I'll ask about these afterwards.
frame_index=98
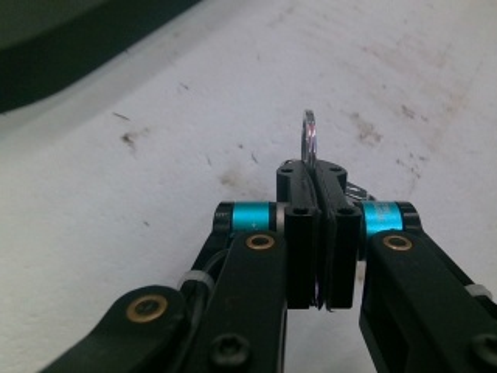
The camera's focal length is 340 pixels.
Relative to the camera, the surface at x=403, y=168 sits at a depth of 6.4 inches.
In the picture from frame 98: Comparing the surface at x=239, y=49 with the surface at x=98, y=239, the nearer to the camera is the surface at x=98, y=239.
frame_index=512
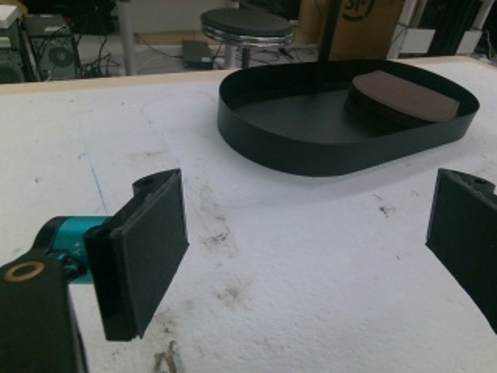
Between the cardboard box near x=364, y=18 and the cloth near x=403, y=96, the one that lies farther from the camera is the cardboard box.
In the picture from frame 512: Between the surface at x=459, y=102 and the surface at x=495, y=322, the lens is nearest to the surface at x=495, y=322.
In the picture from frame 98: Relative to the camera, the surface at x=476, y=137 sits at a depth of 6.9 inches.
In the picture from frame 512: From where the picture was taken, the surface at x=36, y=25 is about 54.5 inches away.
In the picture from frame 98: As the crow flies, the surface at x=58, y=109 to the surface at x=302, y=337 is 5.9 inches.
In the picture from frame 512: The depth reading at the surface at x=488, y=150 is 12.7 inches.
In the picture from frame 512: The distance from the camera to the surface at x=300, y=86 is 14.8 inches.
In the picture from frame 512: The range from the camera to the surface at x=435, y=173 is 11.0 inches.
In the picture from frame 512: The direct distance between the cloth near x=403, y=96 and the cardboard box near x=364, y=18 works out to 89.0 inches.
